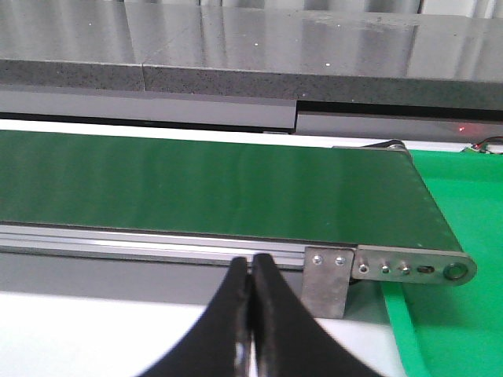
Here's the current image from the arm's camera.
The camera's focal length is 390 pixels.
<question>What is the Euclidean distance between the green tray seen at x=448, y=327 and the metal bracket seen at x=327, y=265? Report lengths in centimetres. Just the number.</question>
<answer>10.9</answer>
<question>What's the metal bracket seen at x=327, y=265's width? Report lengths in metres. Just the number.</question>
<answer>0.033</answer>
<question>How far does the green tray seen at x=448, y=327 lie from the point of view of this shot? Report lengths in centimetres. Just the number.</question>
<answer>29.4</answer>
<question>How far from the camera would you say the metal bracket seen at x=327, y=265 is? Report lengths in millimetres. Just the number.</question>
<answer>275</answer>
